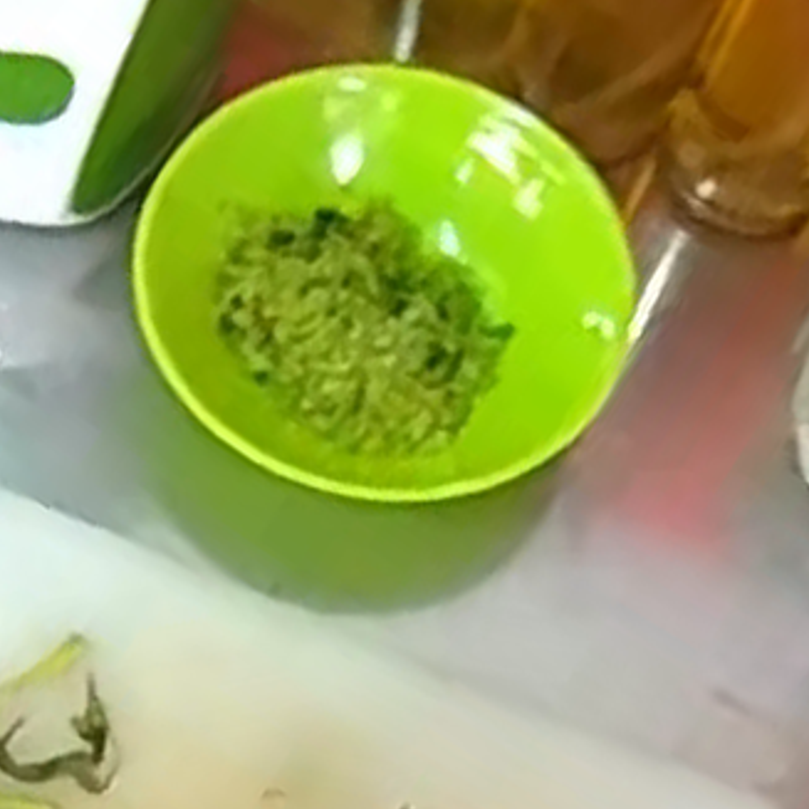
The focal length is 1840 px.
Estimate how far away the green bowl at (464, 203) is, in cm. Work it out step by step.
Endpoints: (130, 282), (636, 282)
True span: about 18.1 cm
Span in the image = 636 - 130 = 506 px
Distance from the camera = focal length * true span / span in the image = 1840 * 18.1 / 506 = 65.8 cm
